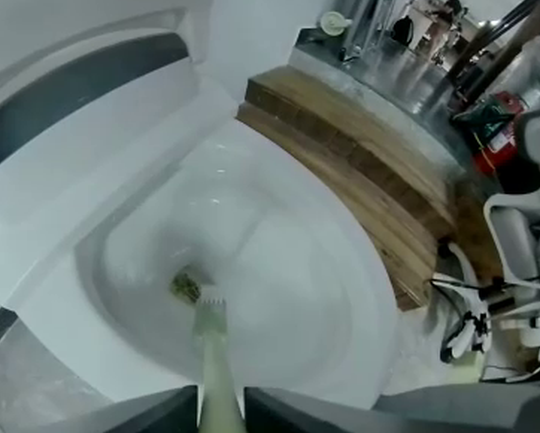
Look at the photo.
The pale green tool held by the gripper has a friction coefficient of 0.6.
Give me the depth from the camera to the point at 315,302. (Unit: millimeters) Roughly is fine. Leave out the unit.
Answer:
350
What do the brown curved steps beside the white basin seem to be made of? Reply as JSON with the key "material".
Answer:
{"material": "wood"}
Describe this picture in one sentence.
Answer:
A gripper holds a pale green tool with a handle over a smooth white basin that has a small greenish clump in it, with curved wooden steps and a cluttered room beyond.
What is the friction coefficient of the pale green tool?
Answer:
0.6
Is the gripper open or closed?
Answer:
Closed around a handle
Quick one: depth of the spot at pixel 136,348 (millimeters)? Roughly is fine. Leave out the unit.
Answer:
155
